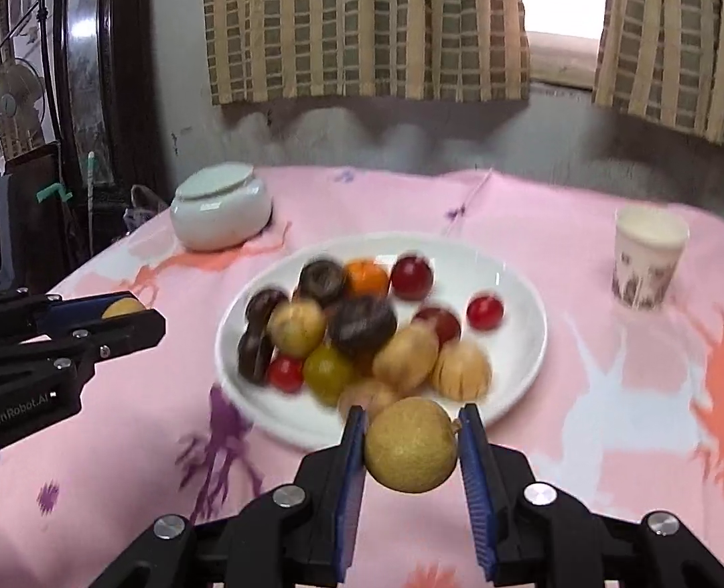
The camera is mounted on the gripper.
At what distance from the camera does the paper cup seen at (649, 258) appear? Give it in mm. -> 276 mm
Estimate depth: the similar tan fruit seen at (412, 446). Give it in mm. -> 101 mm
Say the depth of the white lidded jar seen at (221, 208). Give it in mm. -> 474 mm
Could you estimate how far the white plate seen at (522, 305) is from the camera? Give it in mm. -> 311 mm
